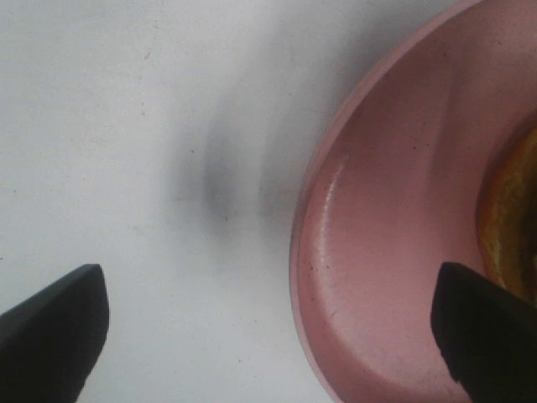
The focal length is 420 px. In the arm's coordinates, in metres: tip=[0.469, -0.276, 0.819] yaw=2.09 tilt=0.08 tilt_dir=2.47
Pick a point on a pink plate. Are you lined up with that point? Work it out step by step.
Pink plate: pixel (378, 252)
Spot straight below the gripper: (254, 203)
Error right in the image ≈ 0.055 m
Error up in the image ≈ -0.020 m
Image right, in the arm's axes = (cos(yaw), sin(yaw)) = (cos(2.09), sin(2.09)) = (-0.496, 0.868)
Image up, in the arm's axes = (-sin(yaw), cos(yaw)) = (-0.868, -0.496)
Move = error right × image right + error up × image up = 0.055 × (-0.496, 0.868) + (-0.020) × (-0.868, -0.496) = (-0.010, 0.058) m
Target = tip + move = (0.469, -0.276) + (-0.010, 0.058) = (0.459, -0.218) m
Length of the move = √((-0.010)² + 0.058²) = 0.059 m
Lined up (within 0.02 m)? 0.059 ≥ 0.02, so no
